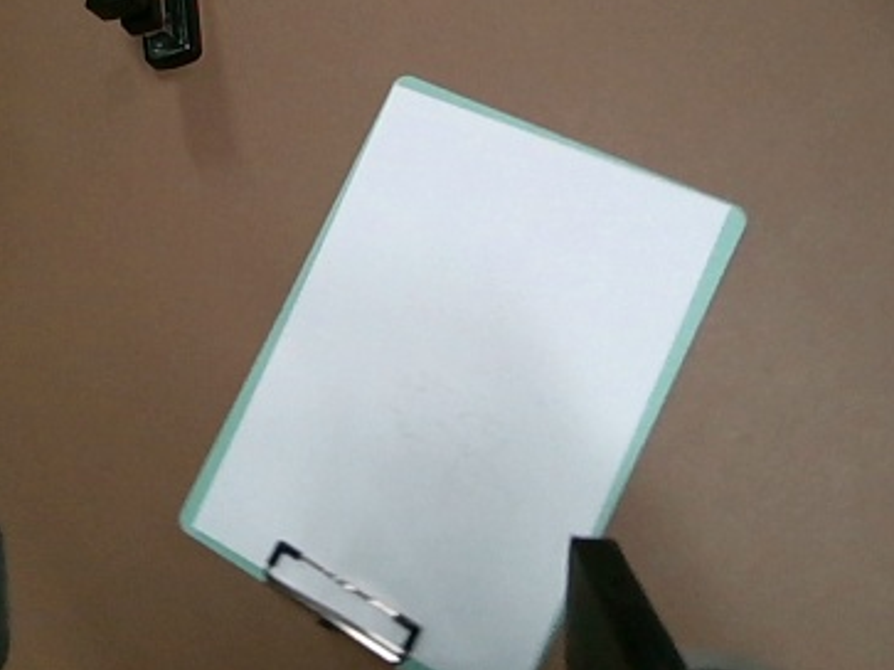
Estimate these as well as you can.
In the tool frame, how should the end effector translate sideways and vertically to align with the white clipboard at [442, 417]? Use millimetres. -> right 62, down 101
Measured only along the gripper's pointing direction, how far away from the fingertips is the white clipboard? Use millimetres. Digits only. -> 370
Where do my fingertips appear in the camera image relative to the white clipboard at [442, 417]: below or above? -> below
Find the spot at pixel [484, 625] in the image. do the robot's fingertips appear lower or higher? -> higher
